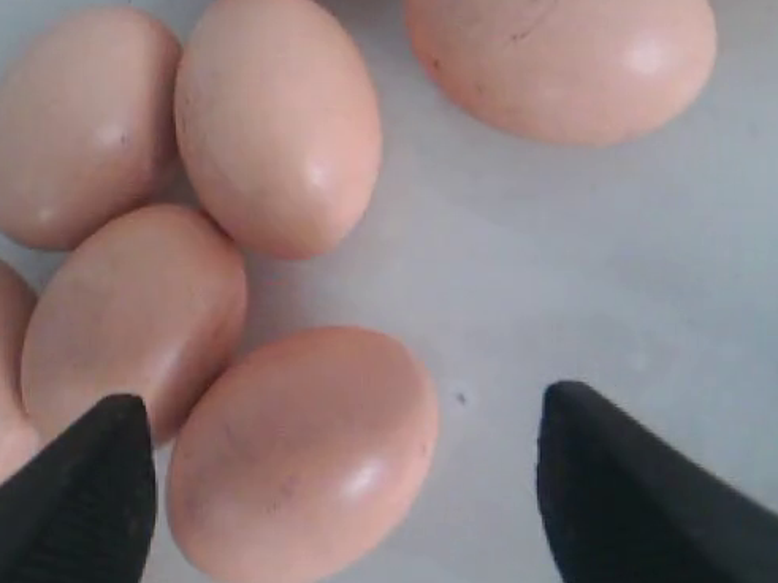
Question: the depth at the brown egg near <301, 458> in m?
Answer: 0.14

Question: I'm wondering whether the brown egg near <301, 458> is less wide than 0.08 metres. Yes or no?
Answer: yes

